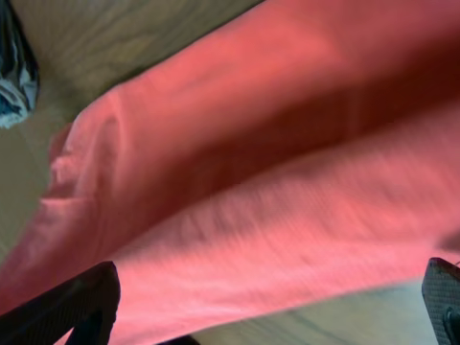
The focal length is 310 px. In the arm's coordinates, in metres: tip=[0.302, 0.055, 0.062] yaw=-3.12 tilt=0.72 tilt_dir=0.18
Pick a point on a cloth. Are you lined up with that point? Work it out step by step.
Cloth: pixel (342, 145)
Where the gripper would land if lowered vertically: (357, 202)
Offset right in the picture: about -0.017 m
Offset up in the picture: about 0.017 m
Picture right, in the arm's axes = (cos(yaw), sin(yaw)) = (cos(-3.12), sin(-3.12)) = (-1.000, -0.022)
Picture up, in the arm's axes = (-sin(yaw), cos(yaw)) = (0.022, -1.000)
Move = offset right * picture right + offset up * picture up = -0.017 * (-1.000, -0.022) + 0.017 * (0.022, -1.000) = (0.017, -0.017) m
Target = tip + move = (0.302, 0.055) + (0.017, -0.017) = (0.319, 0.038) m
Distance to move = sqrt(0.017^2 + (-0.017)^2) = 0.024 m
Lined up (within 0.02 m)? 0.024 >= 0.02, so no
